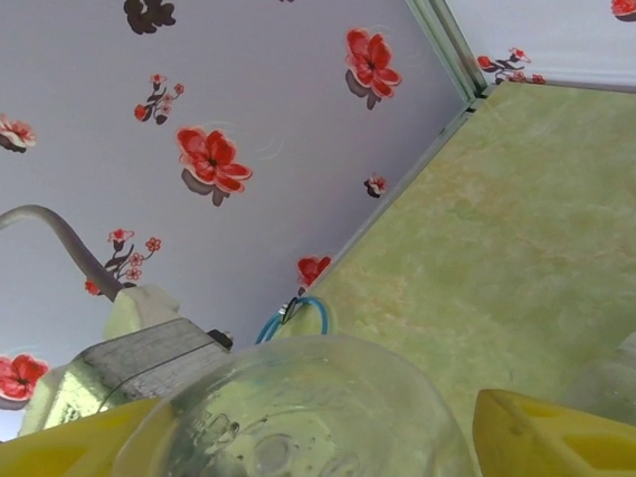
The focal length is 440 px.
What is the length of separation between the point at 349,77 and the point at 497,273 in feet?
1.163

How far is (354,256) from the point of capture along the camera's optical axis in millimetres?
642

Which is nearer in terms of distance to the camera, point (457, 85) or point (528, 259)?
point (528, 259)

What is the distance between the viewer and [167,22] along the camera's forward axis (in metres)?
0.519

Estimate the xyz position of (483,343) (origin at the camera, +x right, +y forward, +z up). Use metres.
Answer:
(0.168, 0.440, -0.107)

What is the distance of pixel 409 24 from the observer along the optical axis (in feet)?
2.133

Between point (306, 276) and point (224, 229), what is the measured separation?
6.66 inches

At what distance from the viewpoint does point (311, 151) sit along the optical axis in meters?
0.658

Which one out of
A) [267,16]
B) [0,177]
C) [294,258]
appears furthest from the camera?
[294,258]

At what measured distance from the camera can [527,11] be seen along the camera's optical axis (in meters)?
0.536

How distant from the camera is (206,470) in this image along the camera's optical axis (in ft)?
0.282

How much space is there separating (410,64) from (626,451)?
686 mm

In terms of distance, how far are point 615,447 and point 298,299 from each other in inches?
23.08

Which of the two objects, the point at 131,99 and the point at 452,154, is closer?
the point at 131,99

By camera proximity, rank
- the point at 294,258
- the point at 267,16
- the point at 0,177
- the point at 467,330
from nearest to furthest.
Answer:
1. the point at 467,330
2. the point at 0,177
3. the point at 267,16
4. the point at 294,258

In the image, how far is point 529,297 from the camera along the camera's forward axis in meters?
0.437

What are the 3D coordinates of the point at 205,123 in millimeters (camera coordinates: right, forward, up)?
(-150, 579, 153)

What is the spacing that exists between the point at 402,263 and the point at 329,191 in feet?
0.616

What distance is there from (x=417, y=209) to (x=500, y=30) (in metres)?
0.267

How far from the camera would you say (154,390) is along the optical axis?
10.0cm

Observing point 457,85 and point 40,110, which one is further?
point 457,85

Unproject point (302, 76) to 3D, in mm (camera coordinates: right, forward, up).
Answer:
(-22, 612, 227)

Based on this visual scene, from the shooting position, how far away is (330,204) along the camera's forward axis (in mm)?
705
